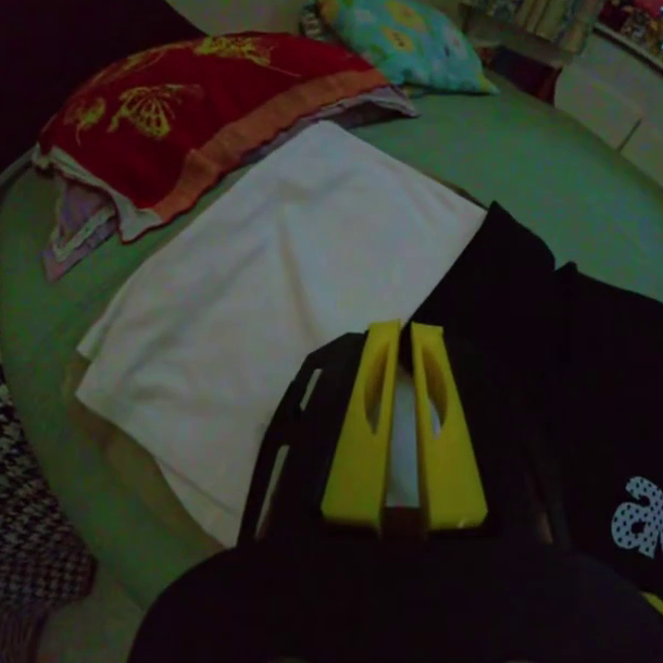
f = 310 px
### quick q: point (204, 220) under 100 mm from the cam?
no

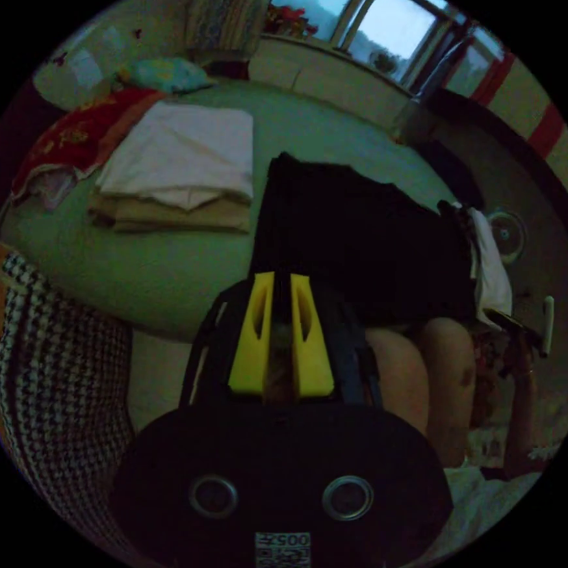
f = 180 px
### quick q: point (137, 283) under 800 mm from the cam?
yes

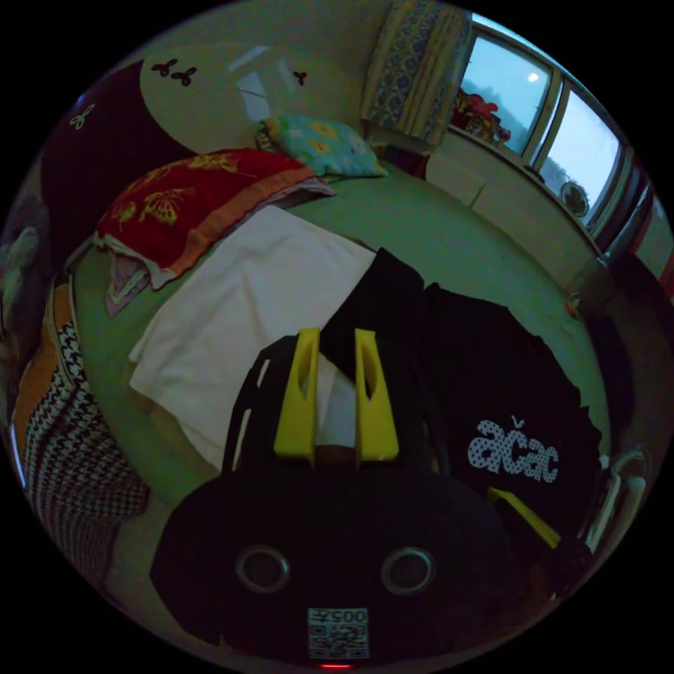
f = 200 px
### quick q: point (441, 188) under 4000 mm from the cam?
yes

